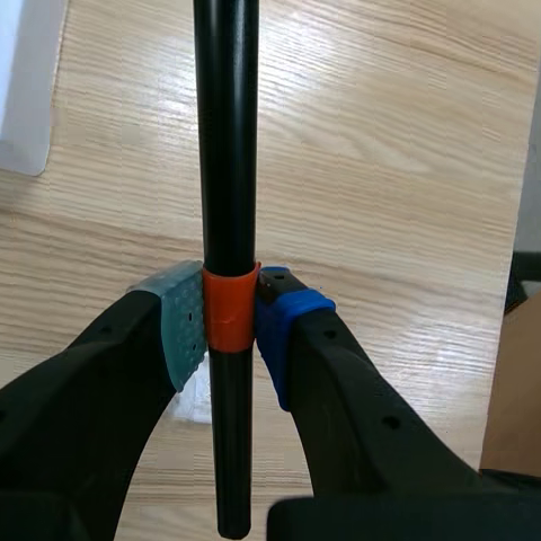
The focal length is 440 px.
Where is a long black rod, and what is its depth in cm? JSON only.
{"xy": [227, 135], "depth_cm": 9.5}
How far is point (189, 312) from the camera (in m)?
0.113
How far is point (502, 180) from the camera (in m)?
0.340
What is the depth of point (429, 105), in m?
0.319
